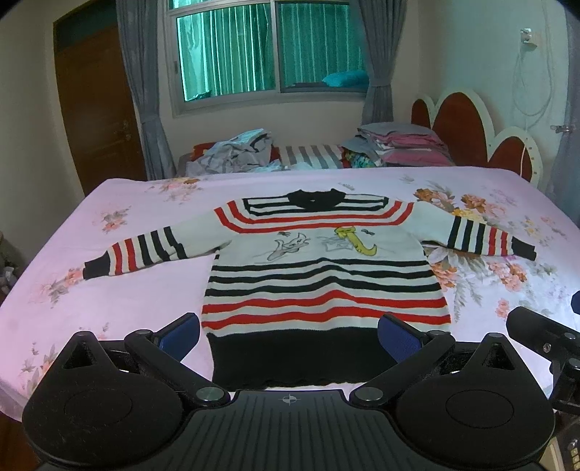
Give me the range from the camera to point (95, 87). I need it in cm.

155.8 centimetres

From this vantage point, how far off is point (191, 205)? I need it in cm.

75.1 centimetres

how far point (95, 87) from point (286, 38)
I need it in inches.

68.6 inches

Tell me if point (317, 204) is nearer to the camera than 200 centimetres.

yes

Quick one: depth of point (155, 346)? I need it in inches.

3.3 inches

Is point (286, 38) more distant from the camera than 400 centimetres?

no

